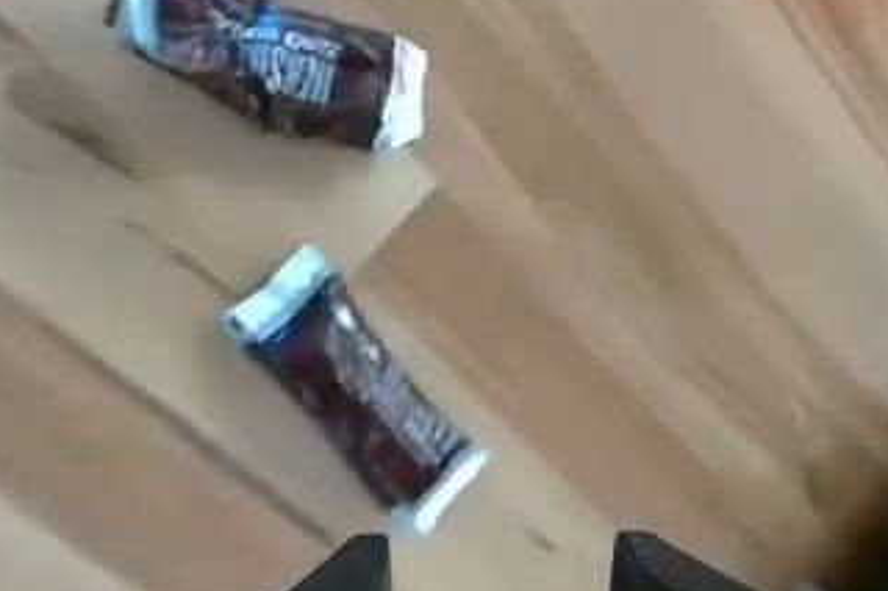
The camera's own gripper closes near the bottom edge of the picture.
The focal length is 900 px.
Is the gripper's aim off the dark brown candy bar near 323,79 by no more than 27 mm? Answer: no
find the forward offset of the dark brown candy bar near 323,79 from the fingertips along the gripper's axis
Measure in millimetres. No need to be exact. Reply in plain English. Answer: About 123 mm, forward only.
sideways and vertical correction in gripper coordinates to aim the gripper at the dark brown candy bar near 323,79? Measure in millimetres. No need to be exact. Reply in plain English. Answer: You'd move 35 mm left and 56 mm up.
